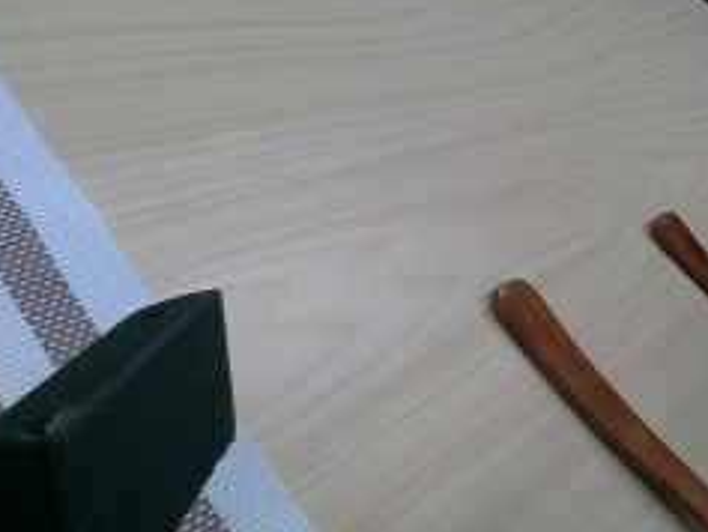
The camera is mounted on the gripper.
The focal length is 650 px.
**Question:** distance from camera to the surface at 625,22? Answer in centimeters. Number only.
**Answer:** 39.4

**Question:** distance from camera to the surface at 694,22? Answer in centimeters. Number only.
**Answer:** 44.1

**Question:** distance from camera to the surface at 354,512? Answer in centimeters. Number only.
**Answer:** 14.9

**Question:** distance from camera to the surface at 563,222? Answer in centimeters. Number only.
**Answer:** 24.1

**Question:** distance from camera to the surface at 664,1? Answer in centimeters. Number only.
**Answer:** 44.8

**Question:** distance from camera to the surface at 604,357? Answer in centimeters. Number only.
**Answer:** 20.1

